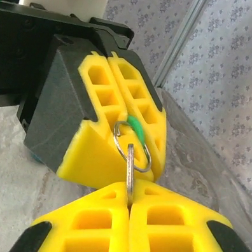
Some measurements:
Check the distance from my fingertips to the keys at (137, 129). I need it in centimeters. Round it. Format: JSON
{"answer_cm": 3}
